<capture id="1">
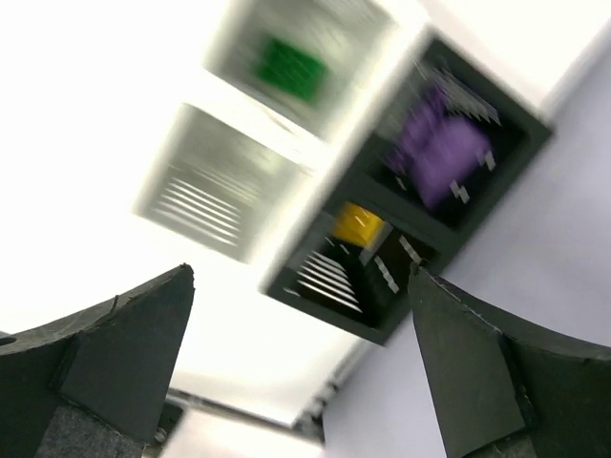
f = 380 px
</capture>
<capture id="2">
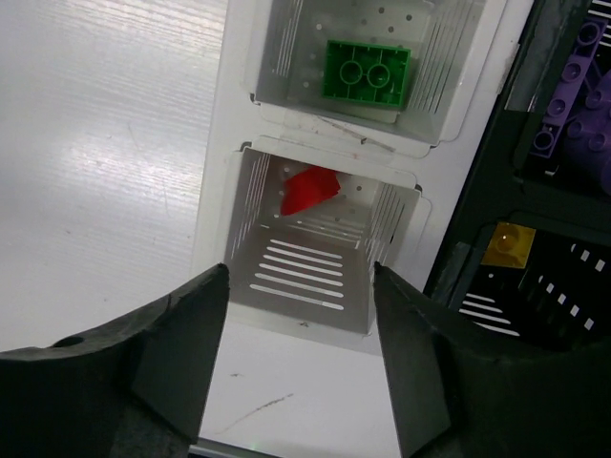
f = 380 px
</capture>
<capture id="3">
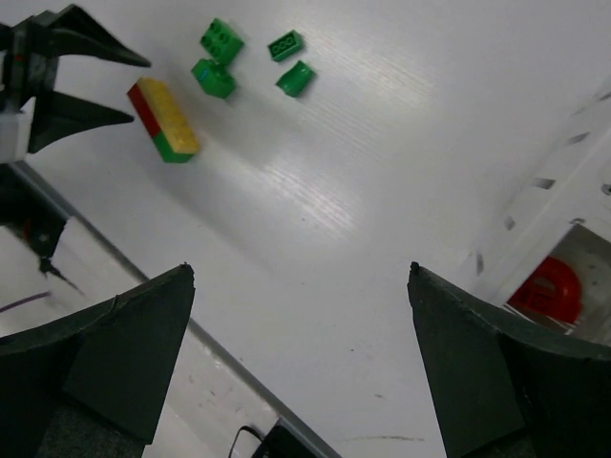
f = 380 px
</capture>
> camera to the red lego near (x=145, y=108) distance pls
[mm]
415 mm
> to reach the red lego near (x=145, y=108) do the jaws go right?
no
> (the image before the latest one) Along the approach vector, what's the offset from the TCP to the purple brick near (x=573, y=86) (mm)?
82 mm
